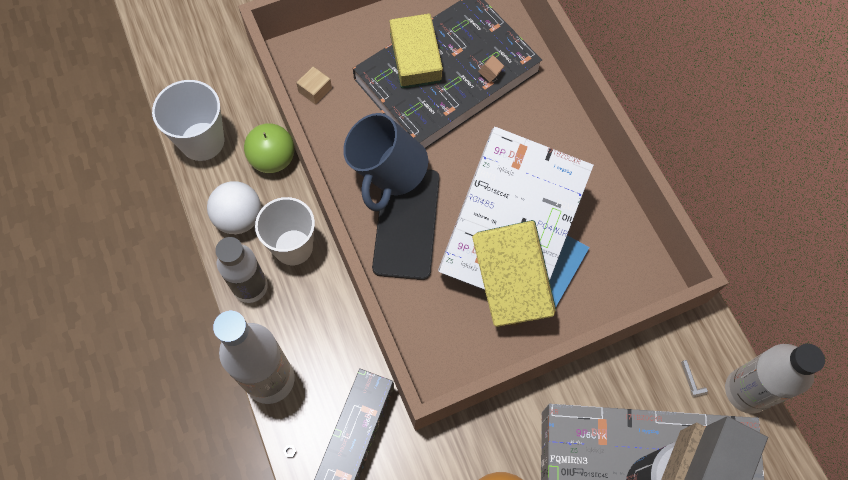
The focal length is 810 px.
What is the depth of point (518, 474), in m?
0.94
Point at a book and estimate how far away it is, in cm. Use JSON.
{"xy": [461, 78], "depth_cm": 110.0}
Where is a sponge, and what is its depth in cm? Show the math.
Position in the image: (514, 273)
Opposite edges: (503, 226), (525, 321)
Span in pixels = sqrt((525 - 503)^2 + (321 - 226)^2) = 98 px
Real span: about 11.4 cm
Distance from the camera = focal length * real span / span in pixels = 810 * 11.4 / 98 = 94.2 cm
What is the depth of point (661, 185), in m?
0.99
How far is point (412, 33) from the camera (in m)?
1.07
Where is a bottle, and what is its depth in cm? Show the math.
Position in the image: (240, 270)
Opposite edges: (223, 278), (257, 261)
Span in pixels = sqrt((257 - 223)^2 + (278 - 261)^2) = 38 px
Real span: about 4.3 cm
Distance from the camera = focal length * real span / span in pixels = 810 * 4.3 / 38 = 91.7 cm
